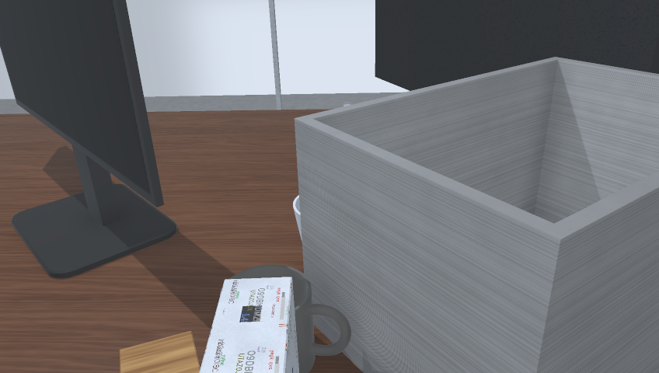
Is the camera closer to point (9, 54) than to point (526, 272)?
[A] No [B] Yes
A
Give the depth of point (392, 359) relative to the camera.
[A] 66.5cm [B] 43.3cm [C] 156.7cm [D] 102.1cm
B
Could you figure out which of point (329, 333) and point (21, 238) is farther away?
[A] point (21, 238) [B] point (329, 333)
A
